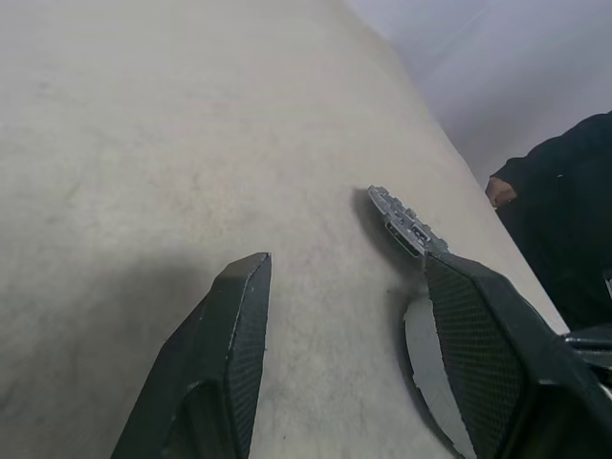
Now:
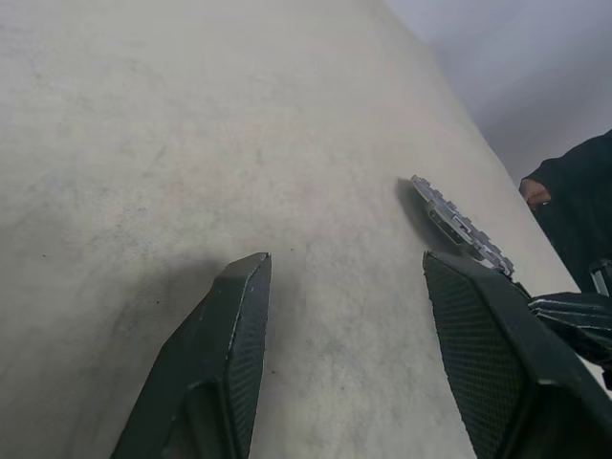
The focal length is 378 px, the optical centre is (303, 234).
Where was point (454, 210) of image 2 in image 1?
[414, 218]
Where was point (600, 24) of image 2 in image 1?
[554, 25]
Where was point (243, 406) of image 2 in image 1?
on the gripper
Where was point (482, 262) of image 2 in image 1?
hidden
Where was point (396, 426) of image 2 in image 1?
out of view
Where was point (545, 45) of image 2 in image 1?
[505, 45]
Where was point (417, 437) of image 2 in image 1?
out of view
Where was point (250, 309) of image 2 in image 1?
on the gripper
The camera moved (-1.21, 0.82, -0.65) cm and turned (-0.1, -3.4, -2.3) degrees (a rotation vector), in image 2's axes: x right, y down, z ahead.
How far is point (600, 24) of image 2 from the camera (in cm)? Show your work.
Match in image 1: (554, 25)
Lens distortion: too large to triangulate
Depth ≈ 79.8 cm
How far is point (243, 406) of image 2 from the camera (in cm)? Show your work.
Match in image 1: it moves with the camera, so can't triangulate
Depth ≈ 7.5 cm
